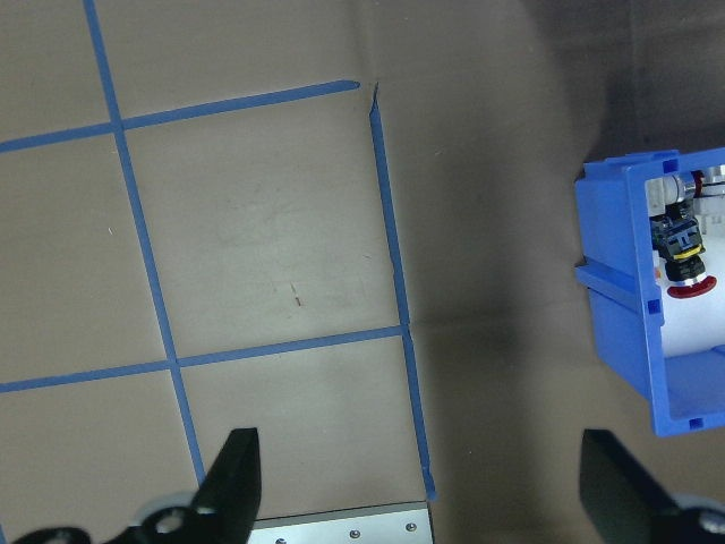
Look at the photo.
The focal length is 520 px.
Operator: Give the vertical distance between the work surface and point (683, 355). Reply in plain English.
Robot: Its height is 15 millimeters.
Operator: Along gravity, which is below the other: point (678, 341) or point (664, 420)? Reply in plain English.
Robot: Point (678, 341) is lower.
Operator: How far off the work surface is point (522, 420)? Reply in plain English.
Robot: Its height is 0 millimeters.
